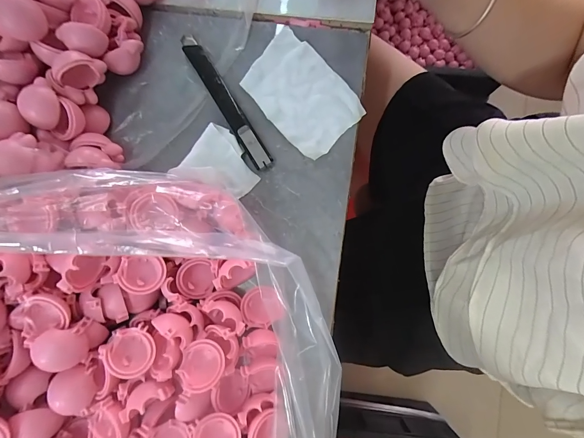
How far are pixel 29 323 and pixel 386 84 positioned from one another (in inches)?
19.47

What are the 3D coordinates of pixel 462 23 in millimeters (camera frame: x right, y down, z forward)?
(148, -170, 268)

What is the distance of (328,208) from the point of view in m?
0.241

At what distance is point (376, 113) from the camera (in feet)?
1.584

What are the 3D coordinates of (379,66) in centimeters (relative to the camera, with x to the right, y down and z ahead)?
(13.0, -22.7, 46.0)

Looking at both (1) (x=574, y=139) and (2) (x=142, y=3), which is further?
(2) (x=142, y=3)

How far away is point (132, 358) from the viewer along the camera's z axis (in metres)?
0.201

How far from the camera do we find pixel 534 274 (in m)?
0.215

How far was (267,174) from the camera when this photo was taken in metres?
0.245

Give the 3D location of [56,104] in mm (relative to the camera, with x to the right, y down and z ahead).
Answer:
(-163, -79, 213)

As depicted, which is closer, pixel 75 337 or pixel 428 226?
pixel 75 337

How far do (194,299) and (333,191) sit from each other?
13.1 cm

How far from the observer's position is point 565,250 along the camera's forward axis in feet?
0.634

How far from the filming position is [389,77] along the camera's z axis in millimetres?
471

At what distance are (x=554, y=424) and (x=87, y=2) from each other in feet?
1.531

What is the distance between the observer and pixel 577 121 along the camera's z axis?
18.3 cm

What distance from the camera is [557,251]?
19.8 cm

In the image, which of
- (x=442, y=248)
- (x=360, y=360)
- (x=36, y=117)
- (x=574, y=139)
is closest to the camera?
(x=574, y=139)

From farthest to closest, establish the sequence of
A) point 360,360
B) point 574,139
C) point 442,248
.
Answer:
point 360,360
point 442,248
point 574,139

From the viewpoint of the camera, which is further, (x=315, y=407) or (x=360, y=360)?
(x=360, y=360)

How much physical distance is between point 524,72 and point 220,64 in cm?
29.9

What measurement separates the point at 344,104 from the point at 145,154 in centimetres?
16.6

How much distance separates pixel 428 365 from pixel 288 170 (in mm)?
383
